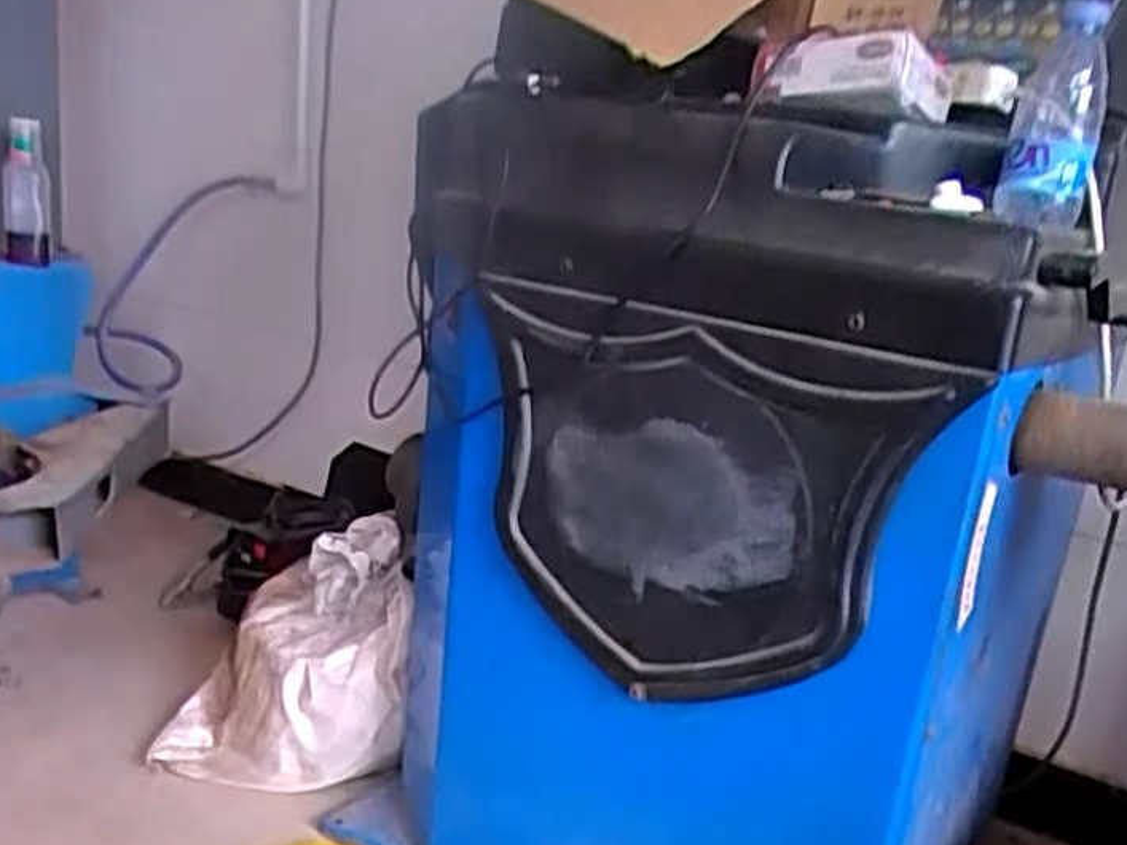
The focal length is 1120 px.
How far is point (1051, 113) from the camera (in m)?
0.87
